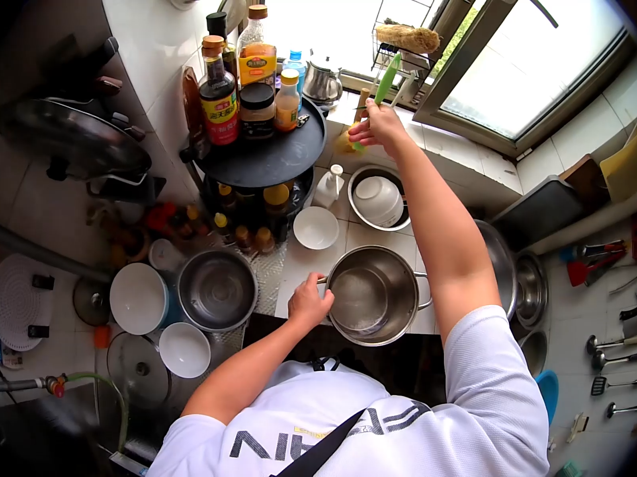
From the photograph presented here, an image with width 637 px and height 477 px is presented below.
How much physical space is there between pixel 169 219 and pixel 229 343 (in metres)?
0.38

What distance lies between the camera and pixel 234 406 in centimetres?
30.0

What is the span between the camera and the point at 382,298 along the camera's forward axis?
2.331ft

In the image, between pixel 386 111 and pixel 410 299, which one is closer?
pixel 386 111

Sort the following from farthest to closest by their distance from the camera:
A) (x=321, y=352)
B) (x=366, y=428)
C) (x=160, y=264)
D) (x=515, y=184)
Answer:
(x=321, y=352) > (x=515, y=184) > (x=160, y=264) > (x=366, y=428)

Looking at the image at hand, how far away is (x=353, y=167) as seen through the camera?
72.3 cm

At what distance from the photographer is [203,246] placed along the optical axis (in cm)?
70.6

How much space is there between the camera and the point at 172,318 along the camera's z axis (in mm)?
577

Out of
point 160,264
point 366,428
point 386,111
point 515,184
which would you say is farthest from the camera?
point 515,184

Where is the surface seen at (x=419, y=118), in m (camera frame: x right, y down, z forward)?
(0.304, -0.365, 0.633)

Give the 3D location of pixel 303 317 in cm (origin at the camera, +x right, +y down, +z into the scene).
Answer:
(-2.9, 16.0, 47.7)

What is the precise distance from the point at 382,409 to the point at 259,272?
528 millimetres

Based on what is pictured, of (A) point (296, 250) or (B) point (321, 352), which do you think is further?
(B) point (321, 352)

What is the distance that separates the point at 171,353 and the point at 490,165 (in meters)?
1.19

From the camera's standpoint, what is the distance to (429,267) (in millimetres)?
324

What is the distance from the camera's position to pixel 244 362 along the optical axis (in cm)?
37.5

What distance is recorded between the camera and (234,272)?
65.8 centimetres

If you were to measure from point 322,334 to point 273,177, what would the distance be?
1.08 meters

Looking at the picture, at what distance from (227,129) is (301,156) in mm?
158

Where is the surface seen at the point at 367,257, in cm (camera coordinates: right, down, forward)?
(13.7, 5.2, 68.2)

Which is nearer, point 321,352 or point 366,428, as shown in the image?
point 366,428

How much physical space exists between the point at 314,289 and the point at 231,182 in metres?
0.28

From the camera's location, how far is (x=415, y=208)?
0.35m
